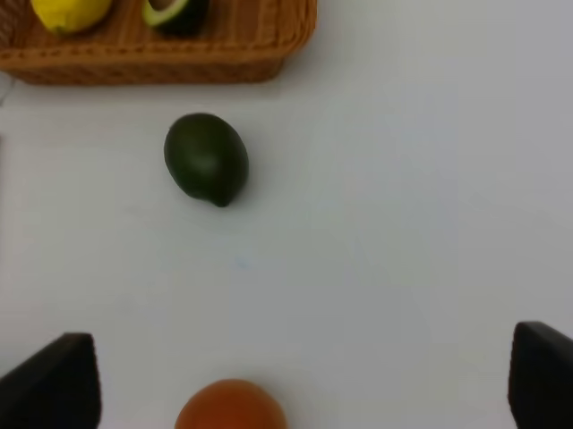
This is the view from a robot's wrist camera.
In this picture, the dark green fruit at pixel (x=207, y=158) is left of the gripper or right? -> Left
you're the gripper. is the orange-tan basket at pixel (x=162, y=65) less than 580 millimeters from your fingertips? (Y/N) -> Y
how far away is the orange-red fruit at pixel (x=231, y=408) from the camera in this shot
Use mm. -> 312 millimeters
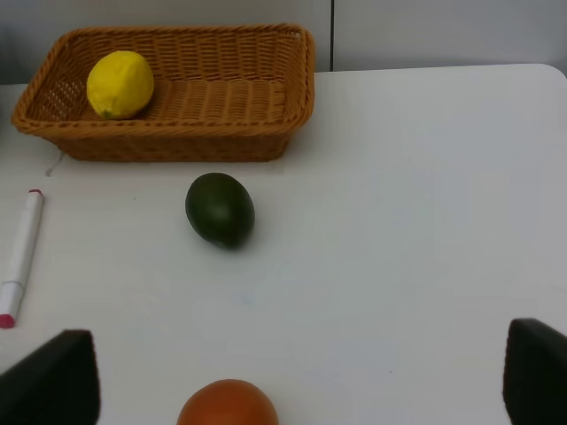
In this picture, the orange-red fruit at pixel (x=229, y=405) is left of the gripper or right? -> Left
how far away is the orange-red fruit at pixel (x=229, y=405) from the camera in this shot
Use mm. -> 335 millimeters
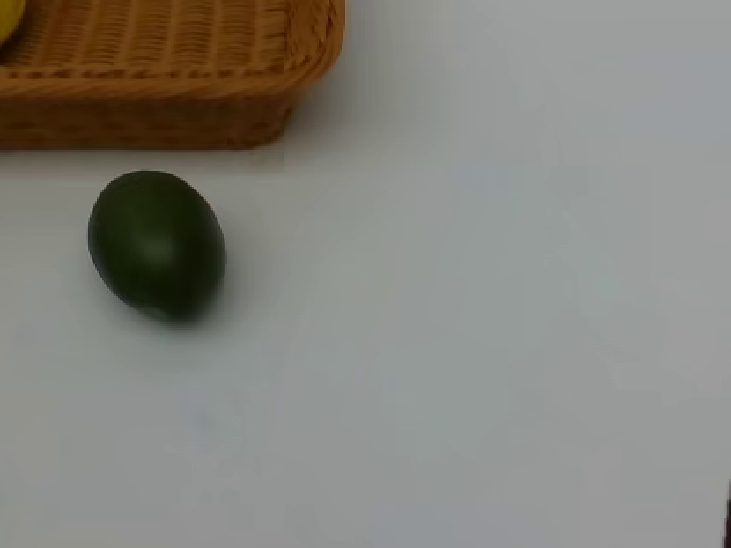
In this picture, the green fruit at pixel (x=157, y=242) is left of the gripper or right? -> Left
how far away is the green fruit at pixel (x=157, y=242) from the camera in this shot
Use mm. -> 459 millimeters
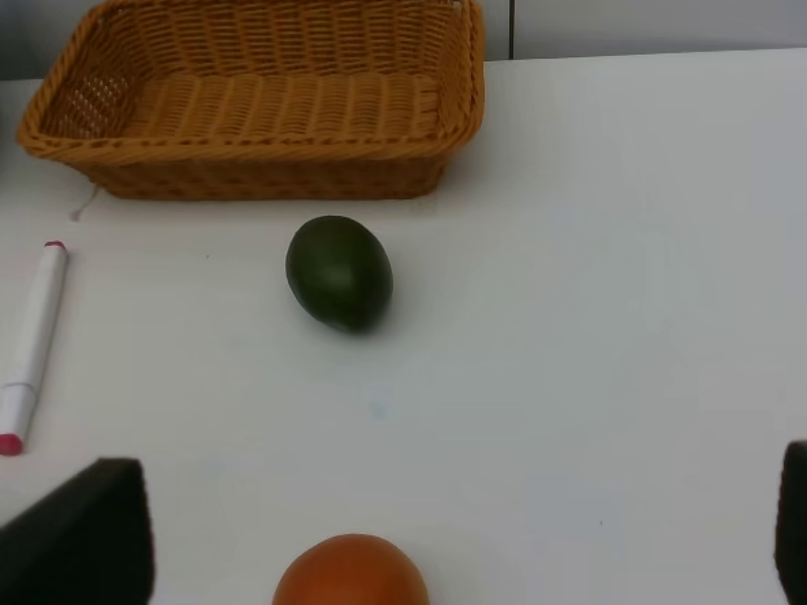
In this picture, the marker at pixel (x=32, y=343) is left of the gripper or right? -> Left
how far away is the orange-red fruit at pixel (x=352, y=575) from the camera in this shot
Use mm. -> 335 millimeters
